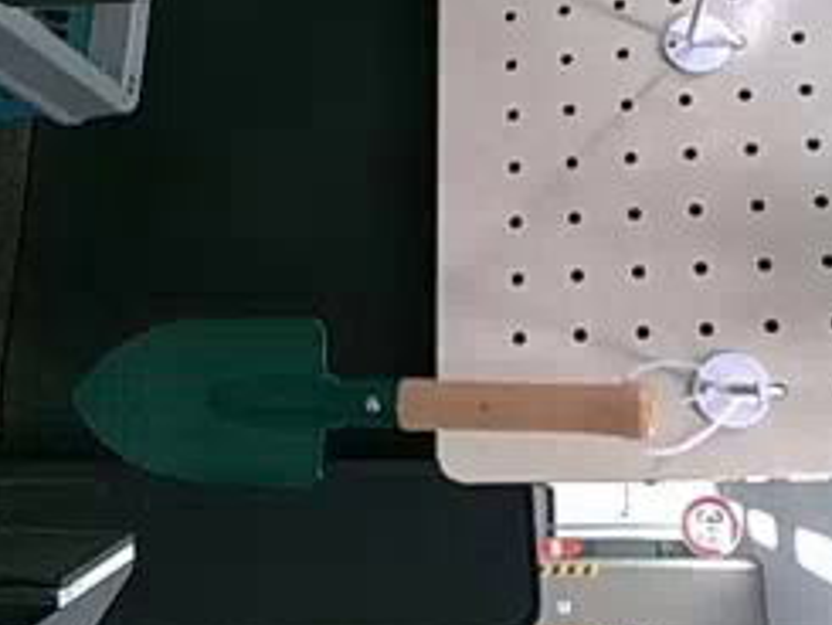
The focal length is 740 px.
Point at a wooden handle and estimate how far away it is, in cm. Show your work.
Pixel: (524, 409)
Edge pixels: (398, 407), (653, 411)
Span in pixels = sqrt((653 - 398)^2 + (411 - 407)^2) = 255 px
Real span: about 8.8 cm
Depth = focal length * real span / span in pixels = 740 * 8.8 / 255 = 25.5 cm
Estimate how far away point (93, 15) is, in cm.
30.5
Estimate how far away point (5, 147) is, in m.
0.42
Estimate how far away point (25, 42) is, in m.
0.24
